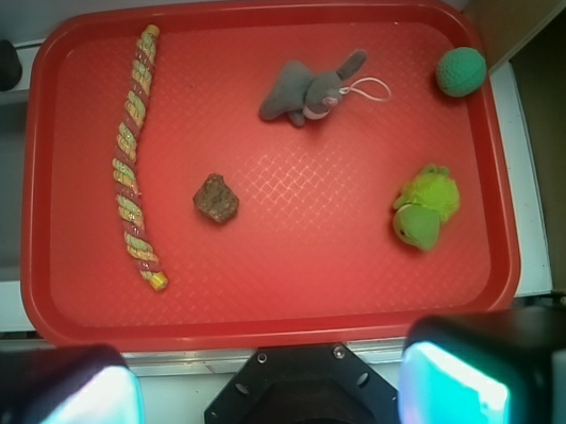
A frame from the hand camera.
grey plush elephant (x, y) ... (311,88)
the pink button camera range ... Not in this picture.
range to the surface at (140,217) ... 27.7 centimeters.
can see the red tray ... Yes.
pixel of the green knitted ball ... (460,72)
